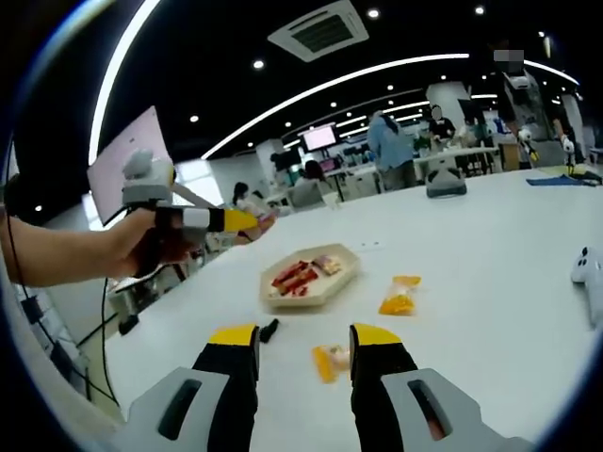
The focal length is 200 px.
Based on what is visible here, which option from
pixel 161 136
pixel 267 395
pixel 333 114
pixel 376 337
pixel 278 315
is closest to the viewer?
pixel 376 337

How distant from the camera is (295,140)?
16.979 ft

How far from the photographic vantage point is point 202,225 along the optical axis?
0.202m

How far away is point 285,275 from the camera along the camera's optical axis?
431 mm

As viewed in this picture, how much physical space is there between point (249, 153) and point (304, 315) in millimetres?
5955

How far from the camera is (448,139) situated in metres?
2.584

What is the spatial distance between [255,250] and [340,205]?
501 millimetres

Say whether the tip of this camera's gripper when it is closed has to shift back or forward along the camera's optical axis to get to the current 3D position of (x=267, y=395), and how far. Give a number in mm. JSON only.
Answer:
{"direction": "forward", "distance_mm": 45}

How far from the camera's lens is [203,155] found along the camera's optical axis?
14.825 ft

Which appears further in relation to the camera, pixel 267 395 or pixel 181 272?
pixel 181 272

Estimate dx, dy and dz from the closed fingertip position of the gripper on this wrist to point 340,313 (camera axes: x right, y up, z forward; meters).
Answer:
(0.042, -0.066, 0.155)

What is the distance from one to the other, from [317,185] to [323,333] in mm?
2051

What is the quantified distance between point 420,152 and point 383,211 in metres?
2.507

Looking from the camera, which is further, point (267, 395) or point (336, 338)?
point (336, 338)

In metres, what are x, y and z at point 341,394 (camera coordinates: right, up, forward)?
(0.037, -0.165, 0.153)

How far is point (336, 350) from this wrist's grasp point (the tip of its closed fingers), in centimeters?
10.5

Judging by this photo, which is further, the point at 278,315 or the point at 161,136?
the point at 161,136

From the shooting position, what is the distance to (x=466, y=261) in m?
0.258

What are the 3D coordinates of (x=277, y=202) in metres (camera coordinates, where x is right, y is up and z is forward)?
(-0.521, 0.571, 3.680)

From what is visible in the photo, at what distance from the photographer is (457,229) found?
0.363 meters

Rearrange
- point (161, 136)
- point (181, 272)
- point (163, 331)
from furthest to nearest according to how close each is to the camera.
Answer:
point (181, 272)
point (161, 136)
point (163, 331)

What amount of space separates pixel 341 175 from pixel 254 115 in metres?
2.584

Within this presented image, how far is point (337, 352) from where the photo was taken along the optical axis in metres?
0.192

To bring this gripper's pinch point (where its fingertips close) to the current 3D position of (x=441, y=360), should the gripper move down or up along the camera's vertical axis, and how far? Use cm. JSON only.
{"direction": "down", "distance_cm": 7.7}

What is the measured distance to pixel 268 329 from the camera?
0.283 meters

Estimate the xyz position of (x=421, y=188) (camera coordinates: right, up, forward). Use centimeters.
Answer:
(54.4, 20.9, 80.3)

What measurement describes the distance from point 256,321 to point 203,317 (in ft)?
0.537
